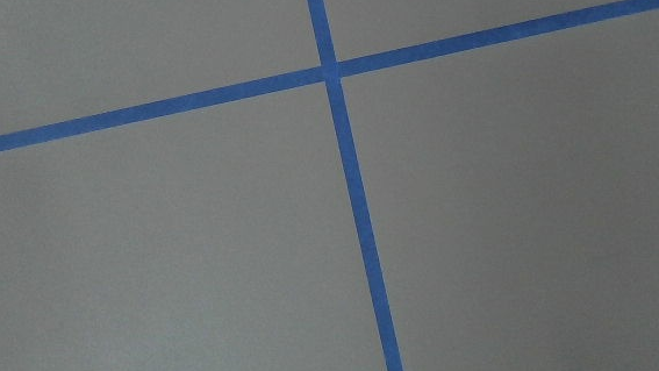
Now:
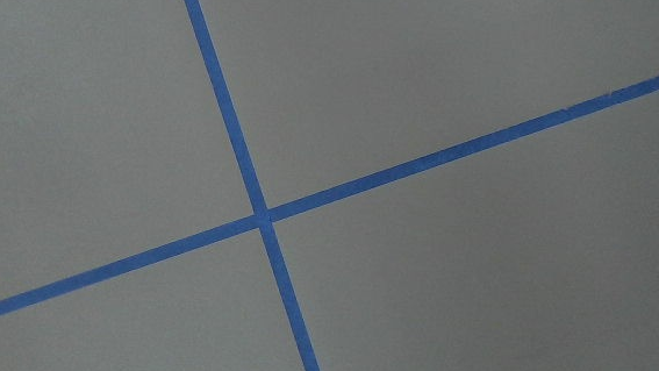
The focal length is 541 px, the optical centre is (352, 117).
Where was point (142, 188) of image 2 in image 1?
[192, 20]
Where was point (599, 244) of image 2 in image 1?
out of view
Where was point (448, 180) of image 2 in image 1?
[546, 53]
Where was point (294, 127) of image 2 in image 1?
out of view
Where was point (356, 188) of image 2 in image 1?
[440, 50]
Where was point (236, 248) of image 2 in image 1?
[295, 101]
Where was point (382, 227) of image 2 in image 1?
[465, 97]
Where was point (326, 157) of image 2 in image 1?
[410, 9]
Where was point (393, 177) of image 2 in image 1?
[484, 42]
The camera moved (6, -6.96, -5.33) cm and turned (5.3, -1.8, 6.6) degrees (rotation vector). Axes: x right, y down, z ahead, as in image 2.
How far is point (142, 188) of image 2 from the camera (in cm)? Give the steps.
Same point in image 1: (192, 20)
Lens distortion: small
Without the rotation = (192, 20) rotated by (-5.3, 1.8, -6.6) degrees = (205, 89)
Parallax in y = 89 - 188 = -99 px
Pixels from centre = 89 - 117 = -28 px
Depth = (focal length · move down - pixels from centre · move ahead) / parallax = (541 · (-6.96) - (-28) · (-5.33)) / (-99) = (-3765.36 - 149.24) / (-99) = -3914.6 / (-99) = 39.5 cm
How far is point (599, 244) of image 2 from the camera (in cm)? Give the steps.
Same point in image 1: out of view, so can't triangulate
Estimated depth ≈ 39.4 cm
